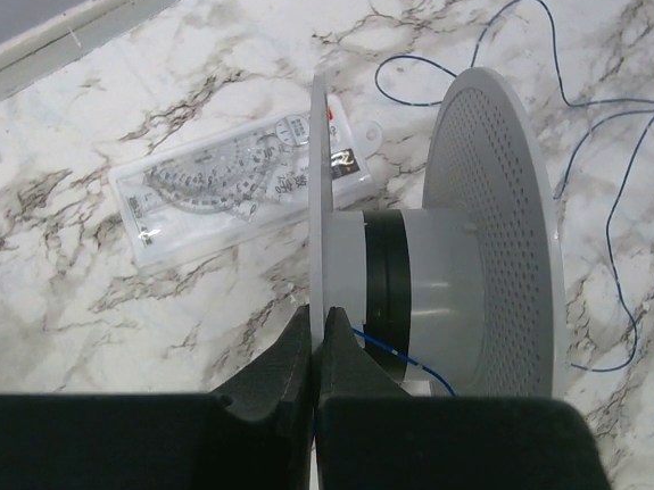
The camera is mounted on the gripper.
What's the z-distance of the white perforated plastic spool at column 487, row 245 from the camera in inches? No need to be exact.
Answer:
6 inches
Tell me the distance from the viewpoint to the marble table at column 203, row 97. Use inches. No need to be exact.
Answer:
13 inches
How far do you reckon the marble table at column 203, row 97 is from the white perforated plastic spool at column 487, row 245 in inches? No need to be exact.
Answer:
10 inches
